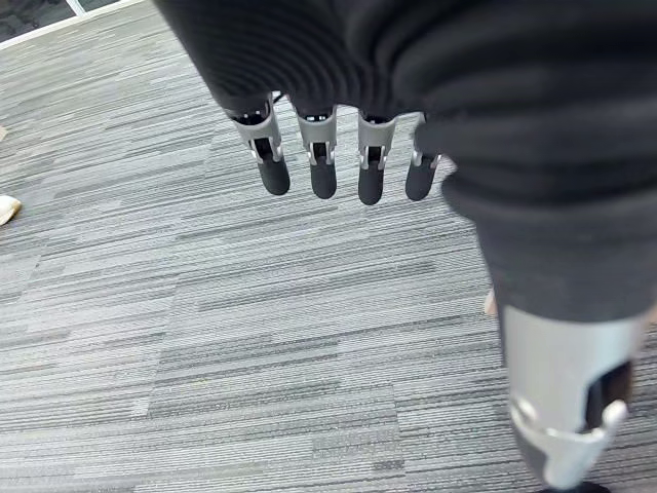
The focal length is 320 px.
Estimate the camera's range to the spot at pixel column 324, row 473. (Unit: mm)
409 mm.

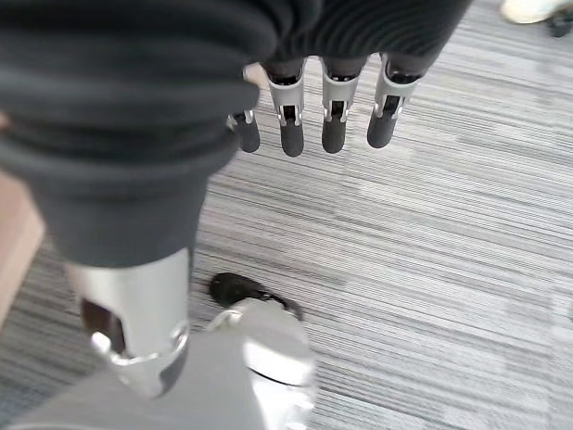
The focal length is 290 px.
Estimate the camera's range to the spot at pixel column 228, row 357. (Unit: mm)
221 mm.

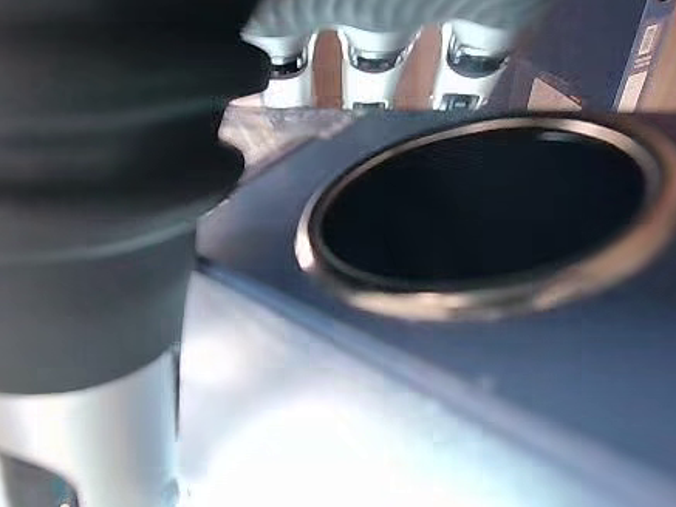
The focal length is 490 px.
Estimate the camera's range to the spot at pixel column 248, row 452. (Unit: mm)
88 mm.

